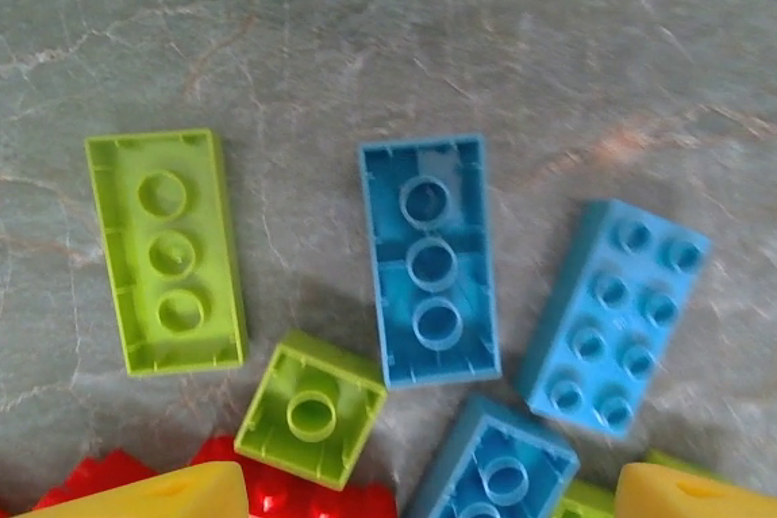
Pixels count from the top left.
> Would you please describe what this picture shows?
Several plastic toy bricks lie scattered on a grey marbled surface, some upside down, with two yellow gripper fingertips at the bottom edge.
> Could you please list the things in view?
There are lime green, blue and red toy bricks, a grey marbled surface and two yellow gripper fingers.
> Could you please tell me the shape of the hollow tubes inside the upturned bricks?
Round, like short cylinders
> For my lab report, what is the width of the studs-up blue brick seen at [616, 315]?
Roughly 36 mm.
